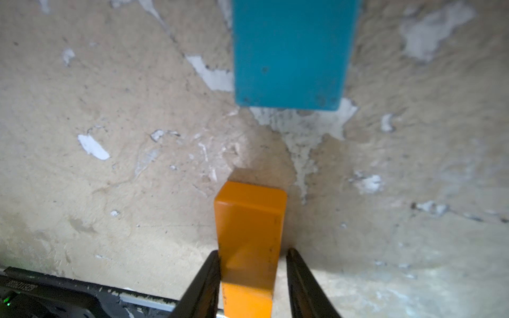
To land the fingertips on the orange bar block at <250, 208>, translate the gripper 2 millimetres to the left, 40 millimetres up and 8 millimetres back.
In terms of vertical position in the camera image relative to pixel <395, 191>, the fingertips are further down.
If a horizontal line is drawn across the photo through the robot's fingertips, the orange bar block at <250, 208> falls above it.
